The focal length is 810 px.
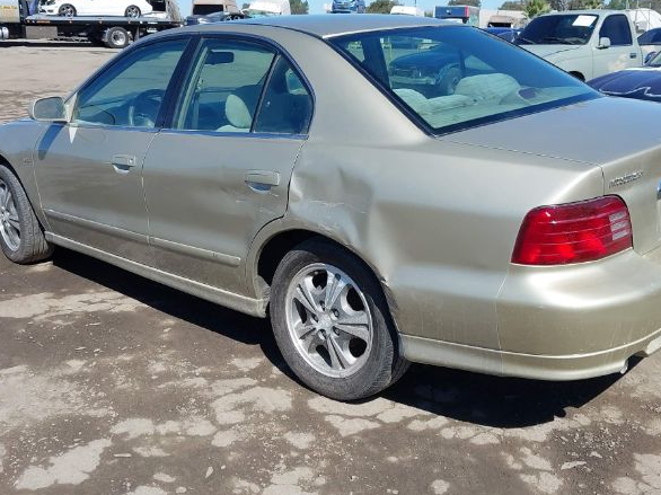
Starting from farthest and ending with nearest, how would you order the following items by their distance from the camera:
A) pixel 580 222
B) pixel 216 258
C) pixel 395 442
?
pixel 216 258 → pixel 395 442 → pixel 580 222

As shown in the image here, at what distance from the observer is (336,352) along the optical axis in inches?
137

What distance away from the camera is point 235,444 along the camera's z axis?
322 centimetres

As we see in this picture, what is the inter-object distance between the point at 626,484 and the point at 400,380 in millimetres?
1164

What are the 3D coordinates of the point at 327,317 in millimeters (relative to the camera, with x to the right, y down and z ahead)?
(-11, 294, 3433)

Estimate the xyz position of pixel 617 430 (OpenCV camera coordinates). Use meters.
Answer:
(1.15, 0.73, 3.22)

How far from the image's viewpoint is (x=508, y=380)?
3.68 m

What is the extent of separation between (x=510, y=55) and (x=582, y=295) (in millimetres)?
1695

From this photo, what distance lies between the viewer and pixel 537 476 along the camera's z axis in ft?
9.63

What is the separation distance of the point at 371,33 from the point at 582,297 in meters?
1.68

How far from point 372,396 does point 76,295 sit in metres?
2.25

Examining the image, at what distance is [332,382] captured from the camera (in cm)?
349

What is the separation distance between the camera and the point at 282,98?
3573 millimetres

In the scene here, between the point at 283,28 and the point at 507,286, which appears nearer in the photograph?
the point at 507,286

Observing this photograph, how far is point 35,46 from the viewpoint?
108 ft

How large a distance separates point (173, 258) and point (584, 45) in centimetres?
884

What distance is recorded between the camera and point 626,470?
2944 mm

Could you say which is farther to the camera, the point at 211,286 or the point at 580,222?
the point at 211,286

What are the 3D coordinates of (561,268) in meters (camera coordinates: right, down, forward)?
(0.79, 0.07, 2.73)

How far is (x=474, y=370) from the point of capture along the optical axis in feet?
9.81

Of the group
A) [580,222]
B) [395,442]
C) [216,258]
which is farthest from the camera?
[216,258]

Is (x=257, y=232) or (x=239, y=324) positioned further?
(x=239, y=324)

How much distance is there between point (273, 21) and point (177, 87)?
583 millimetres
